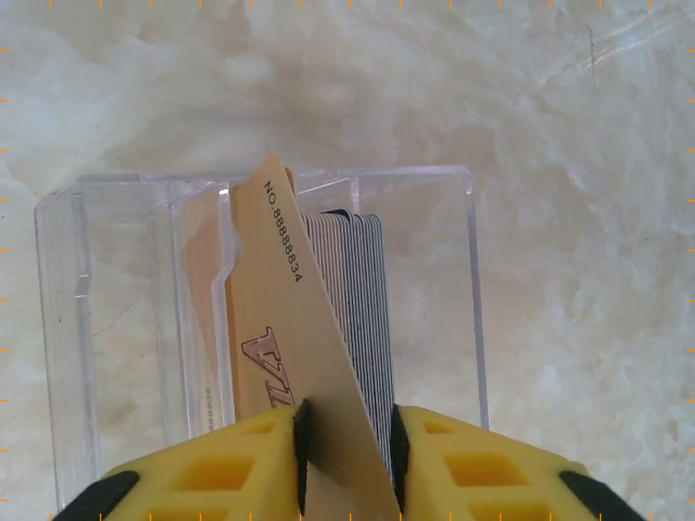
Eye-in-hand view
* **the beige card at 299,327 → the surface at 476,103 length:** 15.0cm.
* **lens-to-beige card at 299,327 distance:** 11.0cm.
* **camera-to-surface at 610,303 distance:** 23.7cm.
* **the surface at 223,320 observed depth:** 14.4cm.
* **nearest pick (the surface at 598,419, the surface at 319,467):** The surface at 319,467.
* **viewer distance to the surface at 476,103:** 20.2cm.
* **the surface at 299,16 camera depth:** 16.8cm.
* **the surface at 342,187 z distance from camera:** 17.5cm.
